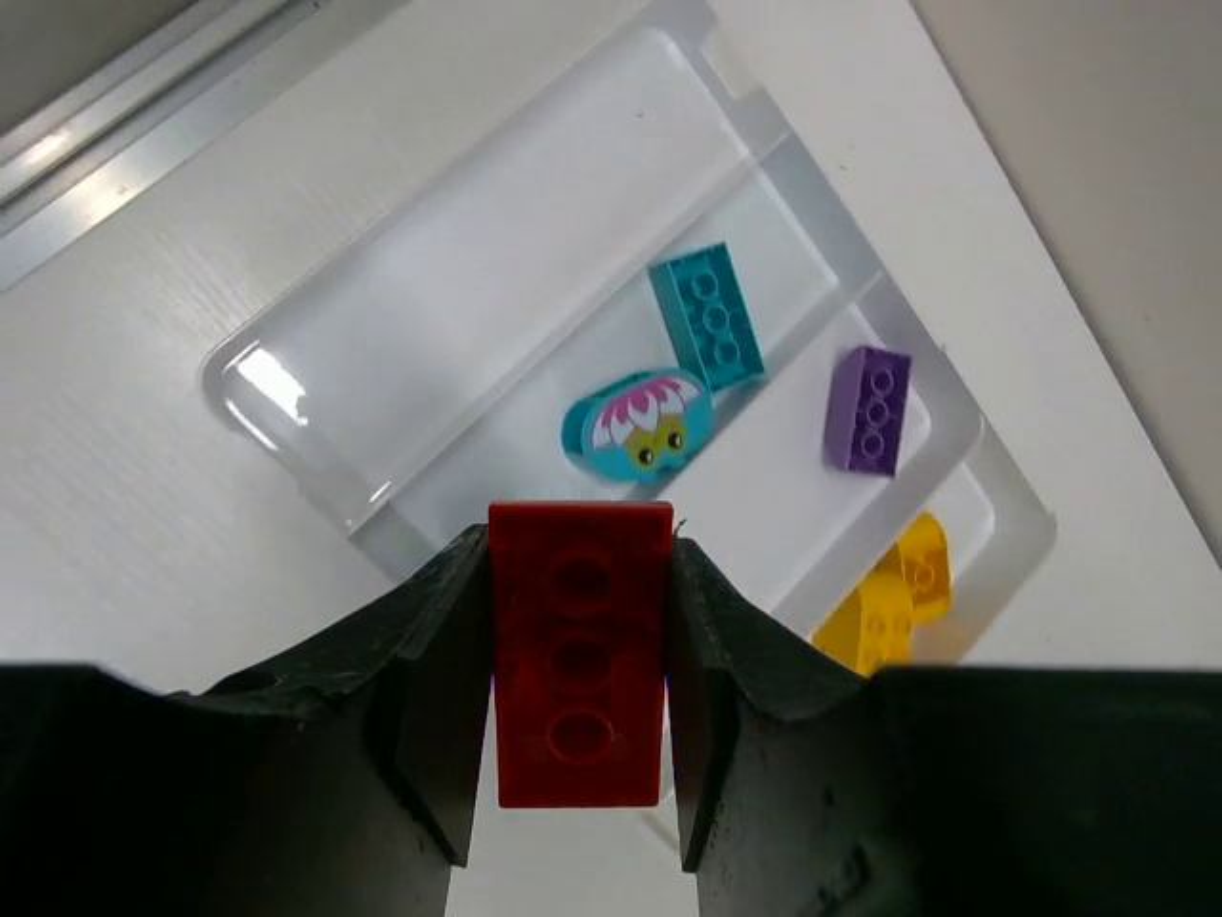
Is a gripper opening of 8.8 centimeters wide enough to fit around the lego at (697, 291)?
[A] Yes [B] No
[A]
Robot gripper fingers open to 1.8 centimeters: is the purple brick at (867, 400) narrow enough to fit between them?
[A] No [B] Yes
[A]
